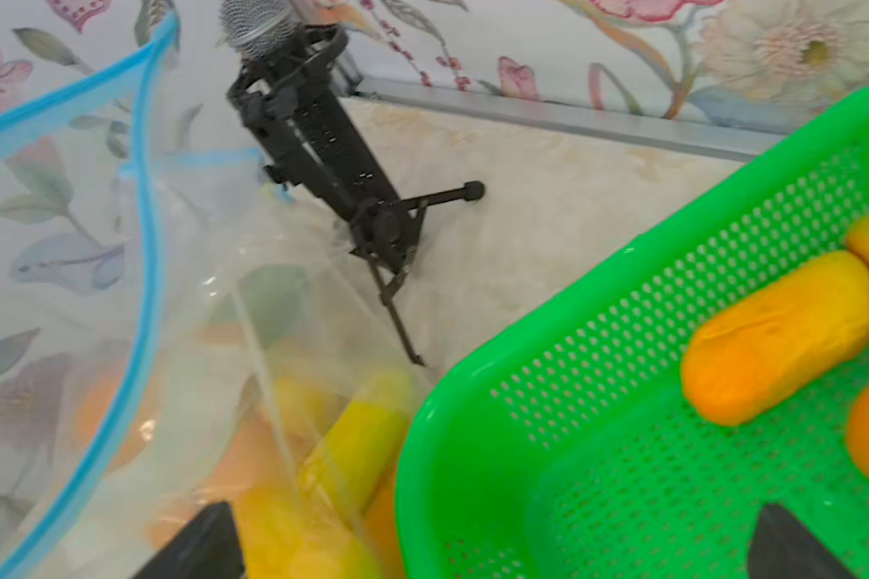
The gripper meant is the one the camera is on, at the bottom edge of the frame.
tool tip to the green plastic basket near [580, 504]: 11.4 in
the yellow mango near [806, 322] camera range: 12.3 in
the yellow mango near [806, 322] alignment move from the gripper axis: right 6.1 in and down 4.0 in
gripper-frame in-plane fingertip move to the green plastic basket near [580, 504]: right 1.7 in and down 8.7 in
